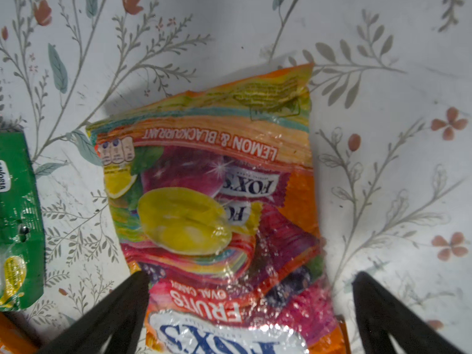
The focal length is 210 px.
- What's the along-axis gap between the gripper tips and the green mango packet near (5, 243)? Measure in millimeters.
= 59
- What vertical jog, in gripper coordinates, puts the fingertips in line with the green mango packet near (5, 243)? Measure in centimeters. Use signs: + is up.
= -3.9
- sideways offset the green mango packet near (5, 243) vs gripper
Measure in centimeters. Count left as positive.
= 20.0
